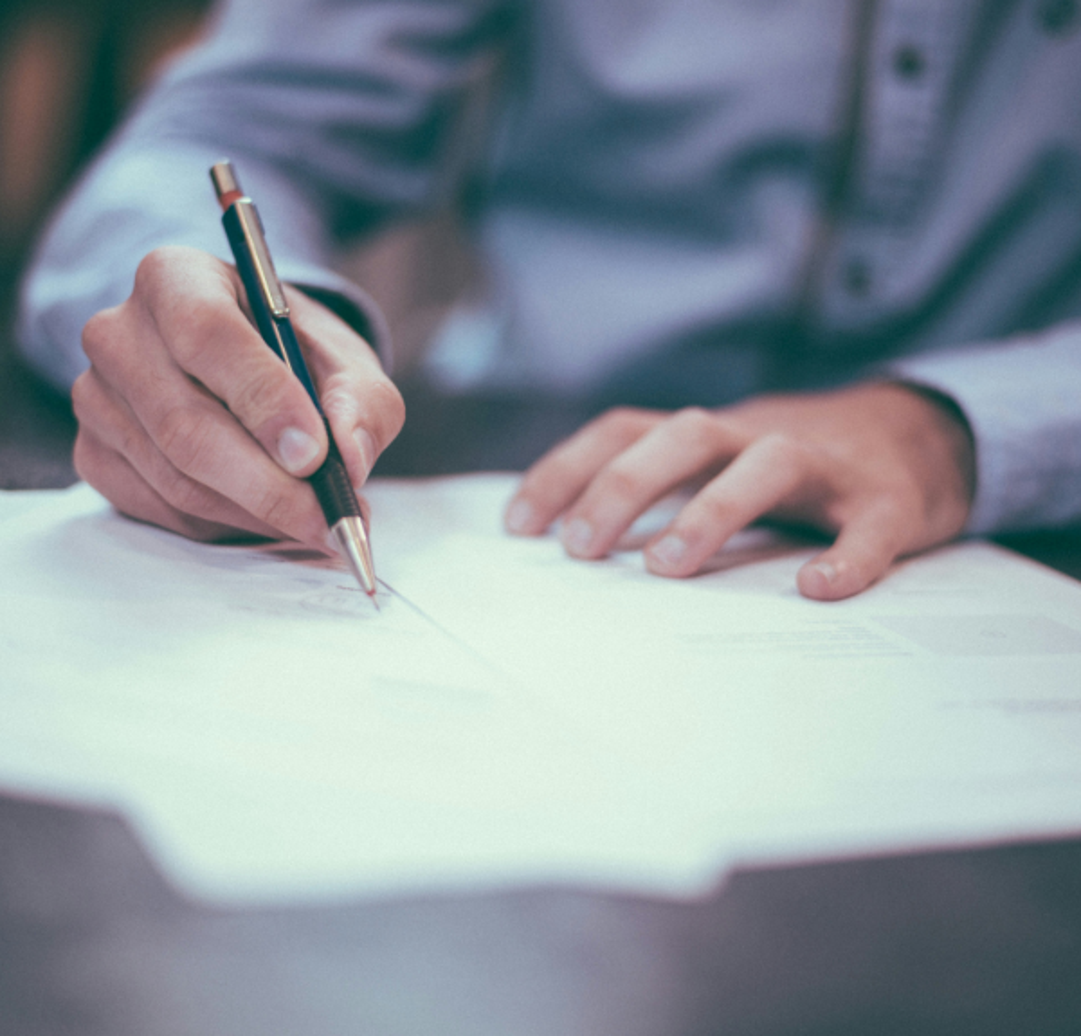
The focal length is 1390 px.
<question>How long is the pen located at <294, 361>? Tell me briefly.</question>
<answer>Estimated 12.8cm.</answer>
